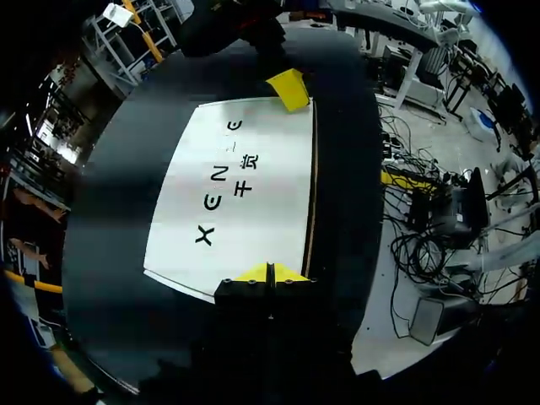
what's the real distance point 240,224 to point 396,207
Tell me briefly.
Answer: 92.9 cm
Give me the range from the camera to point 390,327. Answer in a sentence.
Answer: That's 55.3 cm.
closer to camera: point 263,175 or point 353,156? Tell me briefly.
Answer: Point 263,175, I think.
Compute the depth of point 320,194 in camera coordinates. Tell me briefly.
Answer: 16.7 cm from the camera.
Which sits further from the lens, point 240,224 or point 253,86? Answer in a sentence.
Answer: My answer is point 253,86.
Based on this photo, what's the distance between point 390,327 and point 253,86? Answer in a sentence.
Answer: They're about 107.0 cm apart.
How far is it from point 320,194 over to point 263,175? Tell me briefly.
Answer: Best guess: 6.4 cm.
